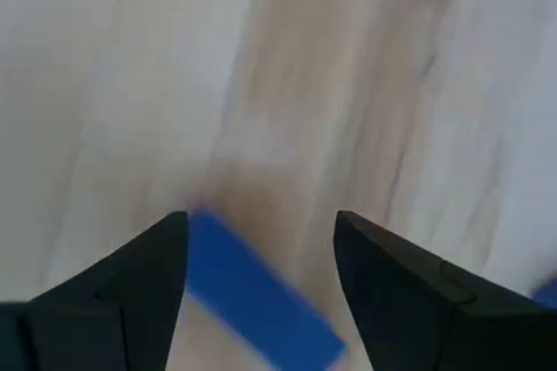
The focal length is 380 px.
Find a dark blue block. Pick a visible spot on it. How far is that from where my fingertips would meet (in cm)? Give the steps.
Where the fingertips would meet: at (263, 228), depth ≈ 10.9 cm
Dark blue block: at (234, 283), depth ≈ 12.6 cm
Ahead = object depth - fingertip depth = 12.6 - 10.9 = 1.7 cm
Right of the fingertips ≈ -0.8 cm
Down from the fingertips ≈ 2.1 cm
Total distance = sqrt(ahead^2 + right^2 + down^2) = sqrt(1.7^2 + (-0.8)^2 + 2.1^2) = 2.8 cm
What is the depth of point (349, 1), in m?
0.147
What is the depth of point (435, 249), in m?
0.159
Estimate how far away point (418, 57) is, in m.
0.155
